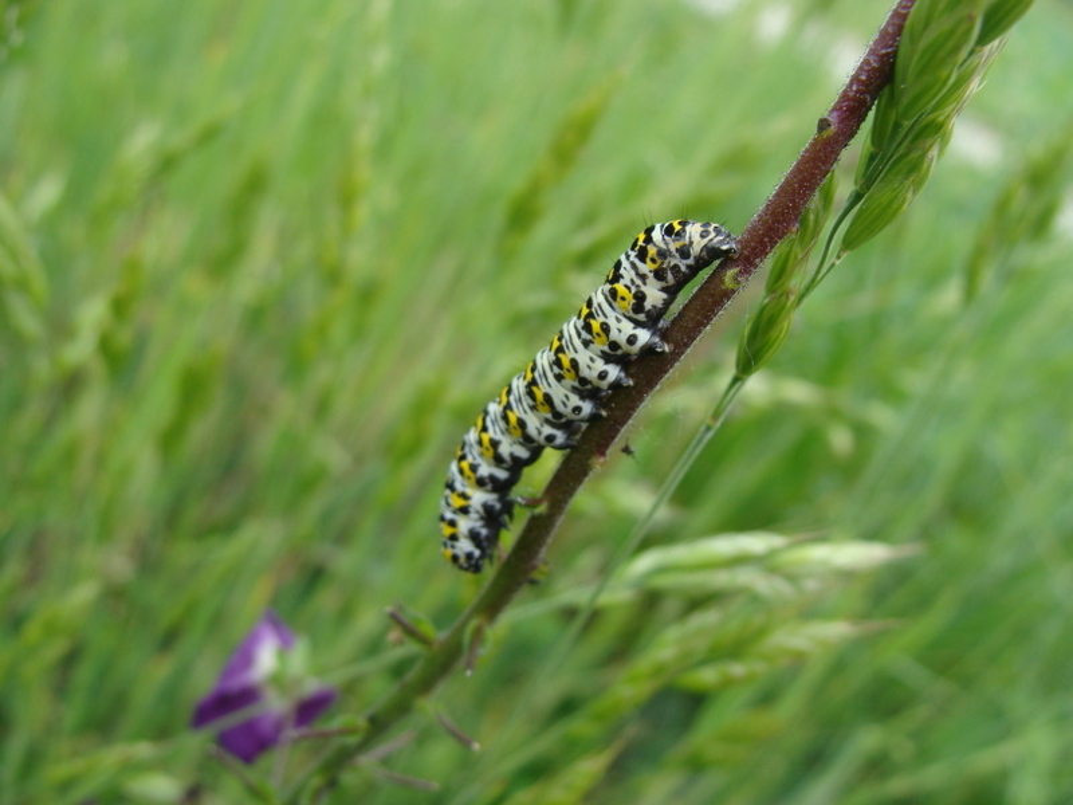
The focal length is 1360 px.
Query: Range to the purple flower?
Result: 15.0 cm
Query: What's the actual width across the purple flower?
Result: 1.5 cm
